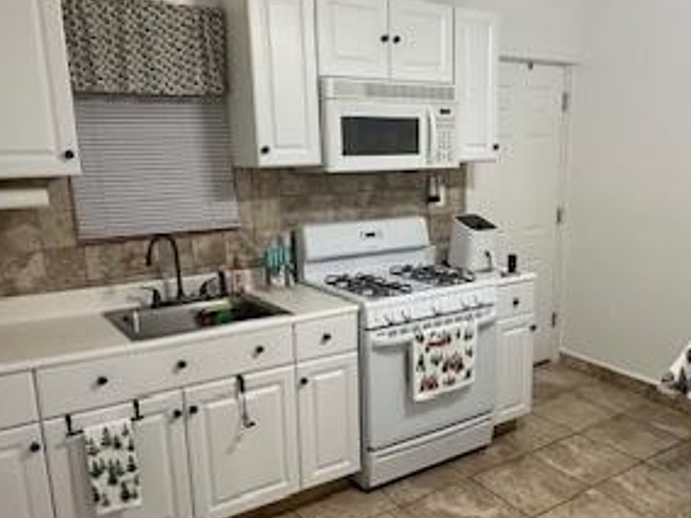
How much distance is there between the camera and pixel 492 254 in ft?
10.6

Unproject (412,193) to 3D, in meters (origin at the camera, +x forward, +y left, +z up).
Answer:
(3.40, -0.41, 0.36)

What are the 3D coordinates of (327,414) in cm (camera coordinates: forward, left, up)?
(257, 6, -69)

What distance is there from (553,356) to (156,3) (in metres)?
3.24

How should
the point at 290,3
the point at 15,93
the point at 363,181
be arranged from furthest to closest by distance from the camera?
1. the point at 363,181
2. the point at 290,3
3. the point at 15,93

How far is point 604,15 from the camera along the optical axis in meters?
3.62

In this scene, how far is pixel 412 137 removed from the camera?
115 inches

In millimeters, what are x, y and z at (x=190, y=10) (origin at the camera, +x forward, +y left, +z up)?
(2625, 614, 1013)

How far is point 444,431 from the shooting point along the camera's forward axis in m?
2.83

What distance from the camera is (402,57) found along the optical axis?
2.88 m

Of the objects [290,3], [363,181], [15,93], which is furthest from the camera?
[363,181]

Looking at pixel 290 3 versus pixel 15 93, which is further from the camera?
pixel 290 3

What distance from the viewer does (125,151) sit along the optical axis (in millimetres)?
2617

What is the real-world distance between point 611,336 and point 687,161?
3.88ft

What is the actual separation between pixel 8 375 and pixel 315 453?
120cm

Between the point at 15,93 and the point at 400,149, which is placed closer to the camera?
the point at 15,93

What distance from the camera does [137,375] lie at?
84.4 inches

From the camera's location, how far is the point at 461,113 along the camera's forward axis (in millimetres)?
3108

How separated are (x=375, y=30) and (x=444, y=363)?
5.12 ft

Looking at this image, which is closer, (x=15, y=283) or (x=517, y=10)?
(x=15, y=283)

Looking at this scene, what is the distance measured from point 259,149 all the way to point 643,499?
7.52ft

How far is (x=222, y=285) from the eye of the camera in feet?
9.31

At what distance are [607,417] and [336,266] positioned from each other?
71.7 inches
